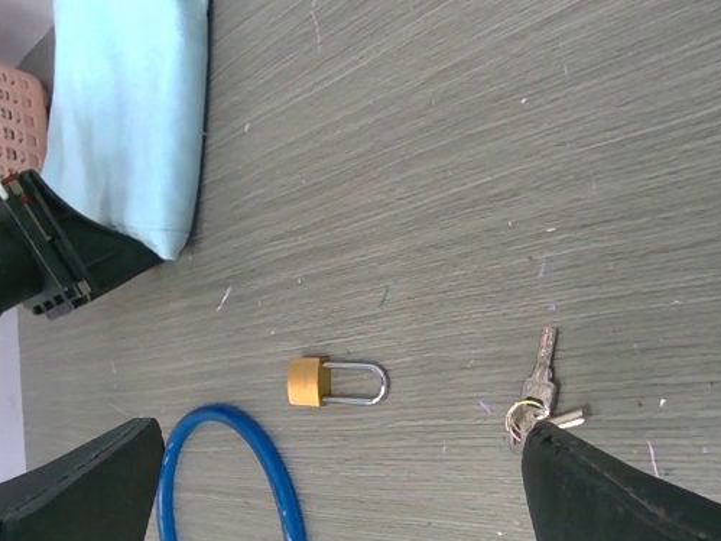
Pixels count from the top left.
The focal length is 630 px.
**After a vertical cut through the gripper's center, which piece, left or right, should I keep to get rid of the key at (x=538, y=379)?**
left

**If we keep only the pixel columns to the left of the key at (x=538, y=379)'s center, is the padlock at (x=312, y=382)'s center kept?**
yes

